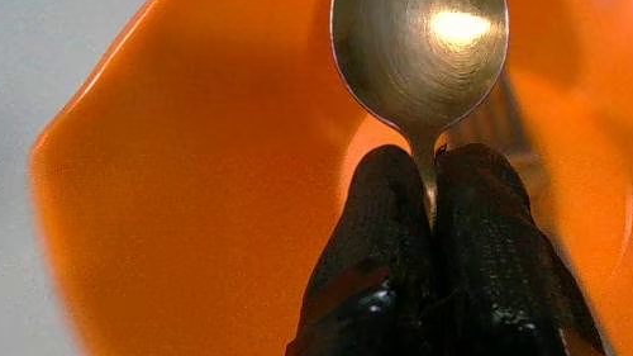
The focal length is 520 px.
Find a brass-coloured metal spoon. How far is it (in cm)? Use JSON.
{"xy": [419, 20], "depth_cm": 11.9}
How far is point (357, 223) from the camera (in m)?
0.072
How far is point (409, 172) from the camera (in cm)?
8.7
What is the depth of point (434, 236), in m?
0.075
